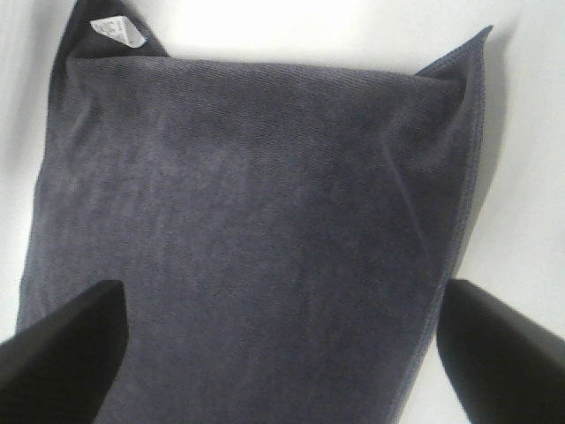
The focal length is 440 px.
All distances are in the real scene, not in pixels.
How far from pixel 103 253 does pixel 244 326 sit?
0.135 metres

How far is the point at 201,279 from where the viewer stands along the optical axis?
31.4 cm

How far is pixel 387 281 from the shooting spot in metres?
0.254

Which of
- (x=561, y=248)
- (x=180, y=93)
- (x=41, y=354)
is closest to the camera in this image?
(x=41, y=354)

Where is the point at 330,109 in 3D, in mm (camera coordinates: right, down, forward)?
(28, -51, 261)

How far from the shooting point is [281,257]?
0.283m

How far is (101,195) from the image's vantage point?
0.347 m

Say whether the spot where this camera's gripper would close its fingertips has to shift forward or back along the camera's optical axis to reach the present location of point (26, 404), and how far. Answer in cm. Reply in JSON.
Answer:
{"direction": "back", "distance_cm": 4.5}

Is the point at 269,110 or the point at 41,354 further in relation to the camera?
the point at 269,110

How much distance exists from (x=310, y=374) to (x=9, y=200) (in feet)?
1.019

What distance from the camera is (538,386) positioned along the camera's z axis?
0.261 ft

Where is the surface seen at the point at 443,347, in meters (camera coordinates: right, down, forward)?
(0.043, 0.040, 0.118)

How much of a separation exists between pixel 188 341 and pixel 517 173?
0.242 metres

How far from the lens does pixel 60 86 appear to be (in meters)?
0.349

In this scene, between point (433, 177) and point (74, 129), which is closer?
point (433, 177)

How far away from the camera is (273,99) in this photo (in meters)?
0.276

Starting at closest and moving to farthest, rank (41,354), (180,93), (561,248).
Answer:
1. (41,354)
2. (561,248)
3. (180,93)

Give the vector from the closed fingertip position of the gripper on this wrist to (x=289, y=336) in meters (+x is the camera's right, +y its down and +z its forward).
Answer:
(0.004, 0.058, 0.164)

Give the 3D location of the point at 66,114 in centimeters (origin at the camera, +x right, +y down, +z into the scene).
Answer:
(-17.2, -6.6, 35.5)

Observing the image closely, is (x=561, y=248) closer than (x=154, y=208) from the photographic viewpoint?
Yes

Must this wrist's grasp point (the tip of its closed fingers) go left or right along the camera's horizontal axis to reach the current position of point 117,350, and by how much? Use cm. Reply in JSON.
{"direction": "left", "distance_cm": 4.2}

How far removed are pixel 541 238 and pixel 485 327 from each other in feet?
0.482

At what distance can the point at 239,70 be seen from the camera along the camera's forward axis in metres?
0.282

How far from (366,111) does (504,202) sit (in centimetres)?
8.6

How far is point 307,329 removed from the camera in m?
0.279

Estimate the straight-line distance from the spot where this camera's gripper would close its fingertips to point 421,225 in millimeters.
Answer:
145

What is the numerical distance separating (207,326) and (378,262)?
5.34 inches
